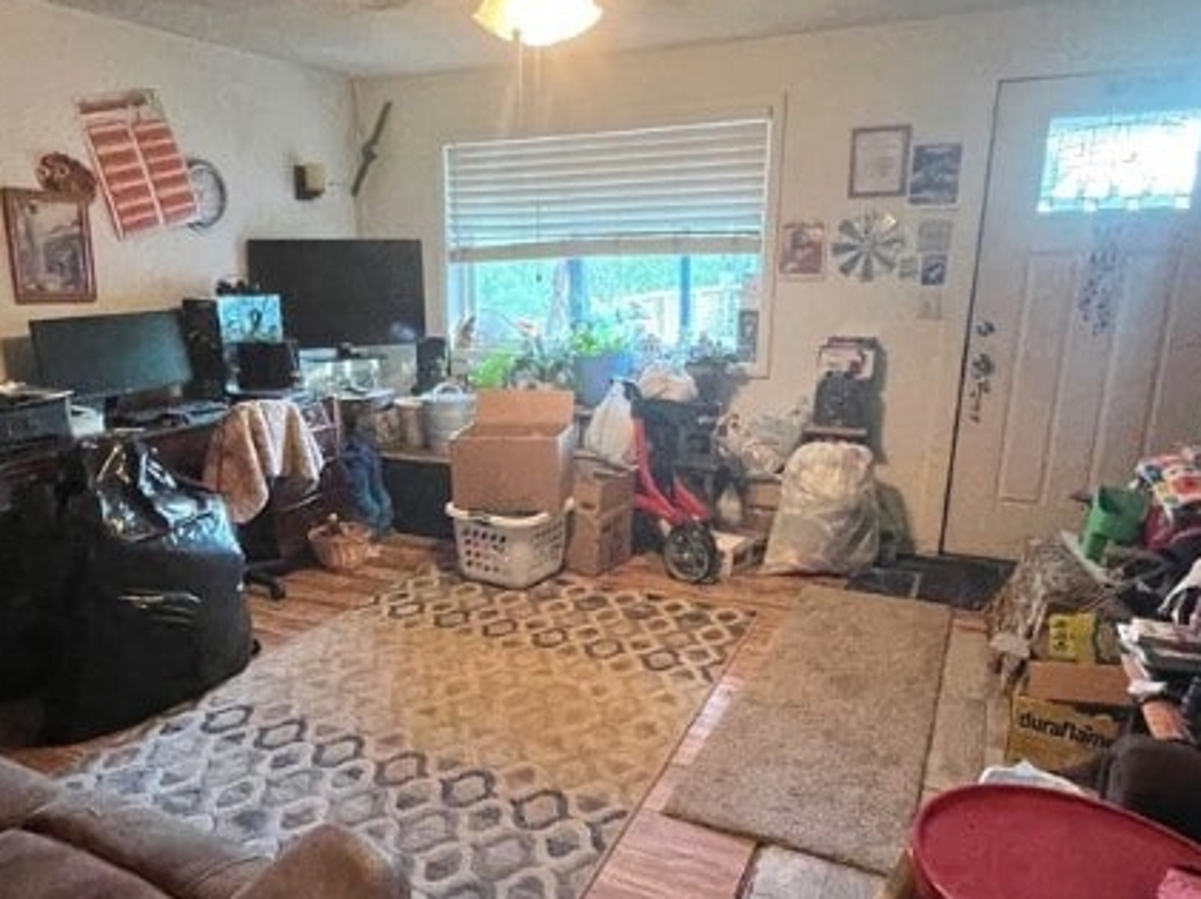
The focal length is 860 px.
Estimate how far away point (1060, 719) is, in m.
2.107
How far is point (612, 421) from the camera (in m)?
3.963
